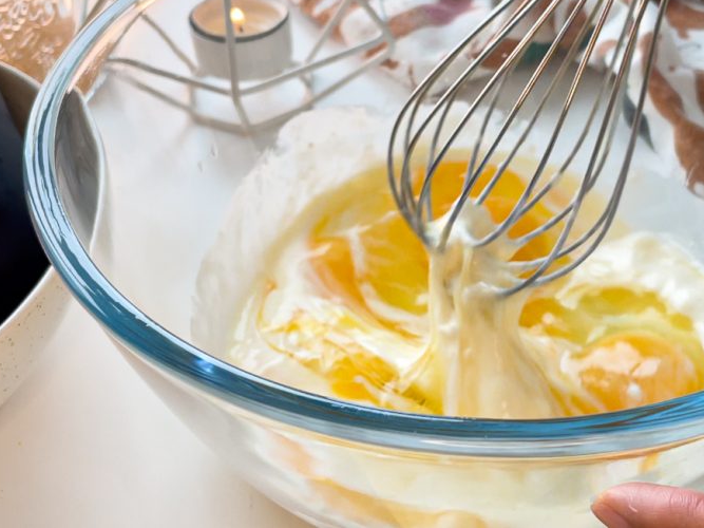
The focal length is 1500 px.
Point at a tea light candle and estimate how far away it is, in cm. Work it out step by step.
Position in the image: (246, 33)
Edges: (192, 29), (292, 40)
Apparent span = sqrt((292 - 192)**2 + (40 - 29)**2) = 101 px
Real span ~ 3.8 cm
Distance = focal length * real span / apparent span = 1500 * 3.8 / 101 = 56.4 cm
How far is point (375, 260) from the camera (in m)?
0.52
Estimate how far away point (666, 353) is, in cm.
48.5
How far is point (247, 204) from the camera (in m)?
0.53
